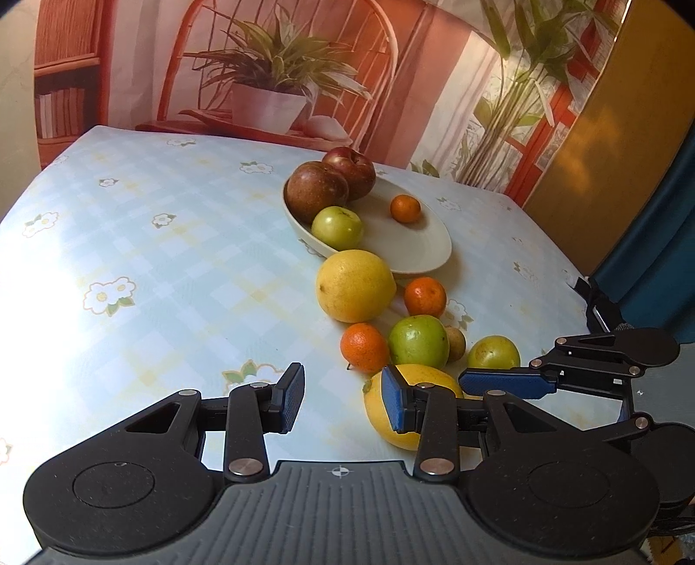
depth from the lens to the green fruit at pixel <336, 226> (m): 0.265
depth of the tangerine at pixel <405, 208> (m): 0.352
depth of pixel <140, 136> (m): 0.361
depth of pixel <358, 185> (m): 0.326
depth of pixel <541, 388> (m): 0.123
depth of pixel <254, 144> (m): 0.417
